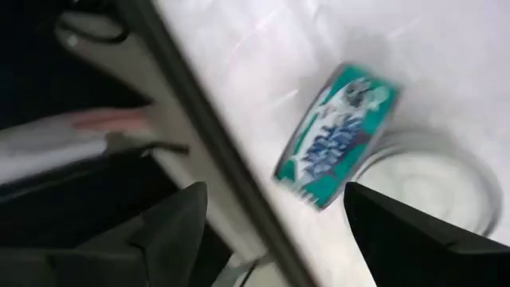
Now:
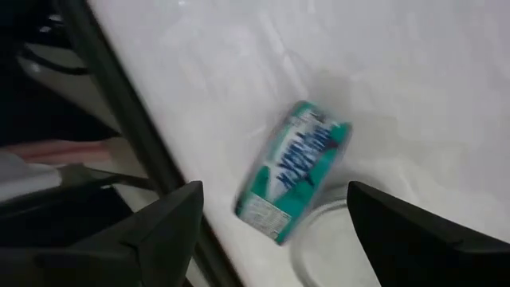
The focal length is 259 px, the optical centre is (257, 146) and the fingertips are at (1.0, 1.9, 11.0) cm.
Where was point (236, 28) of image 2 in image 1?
out of view
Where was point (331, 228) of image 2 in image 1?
[392, 173]
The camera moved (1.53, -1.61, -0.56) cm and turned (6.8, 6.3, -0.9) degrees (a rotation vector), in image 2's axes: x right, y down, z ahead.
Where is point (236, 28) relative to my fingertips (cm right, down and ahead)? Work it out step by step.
In image 1: out of view, so can't triangulate
Depth by eye ≈ 19.7 cm
Right of the camera = (x − centre x) × depth / focal length = (236 − 257) × 19.7 / 259 = -1.6 cm
Down from the camera = (y − centre y) × depth / focal length = (28 − 146) × 19.7 / 259 = -9.0 cm
From the fingertips = (right, down, depth) − fingertips = (-1.6, -9.0, 19.7) − (1.0, 1.9, 11.0) = (-2.6, -10.9, 8.7) cm
Would the fingertips close on that exact spot? no
